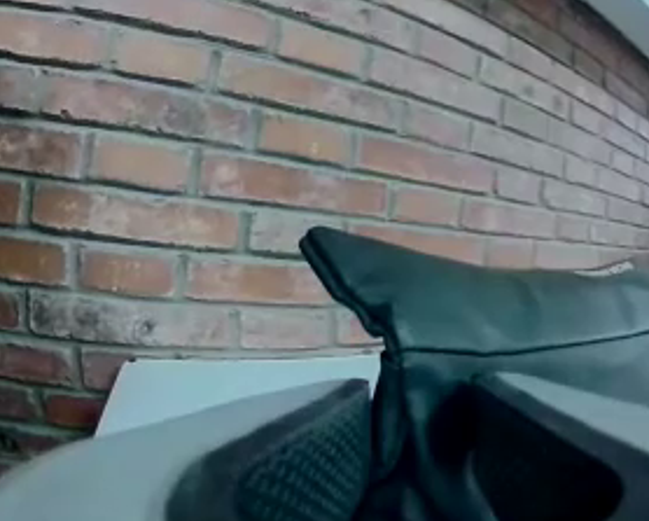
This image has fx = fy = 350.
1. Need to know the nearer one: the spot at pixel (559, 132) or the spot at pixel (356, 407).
the spot at pixel (356, 407)
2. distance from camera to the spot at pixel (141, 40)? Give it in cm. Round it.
34 cm
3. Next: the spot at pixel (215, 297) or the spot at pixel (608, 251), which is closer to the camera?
the spot at pixel (215, 297)
